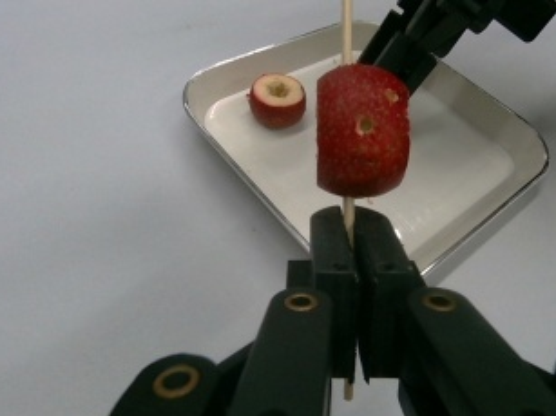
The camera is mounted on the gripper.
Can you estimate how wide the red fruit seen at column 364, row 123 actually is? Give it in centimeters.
2.0 centimeters

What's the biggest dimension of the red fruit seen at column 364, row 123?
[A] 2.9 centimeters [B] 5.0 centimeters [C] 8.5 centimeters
[A]

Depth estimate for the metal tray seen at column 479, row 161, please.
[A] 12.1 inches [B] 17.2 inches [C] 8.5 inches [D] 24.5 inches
[C]

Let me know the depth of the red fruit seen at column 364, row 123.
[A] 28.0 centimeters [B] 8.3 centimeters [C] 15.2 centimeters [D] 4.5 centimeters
[B]

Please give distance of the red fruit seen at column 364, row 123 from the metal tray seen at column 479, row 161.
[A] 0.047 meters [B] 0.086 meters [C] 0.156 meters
[C]

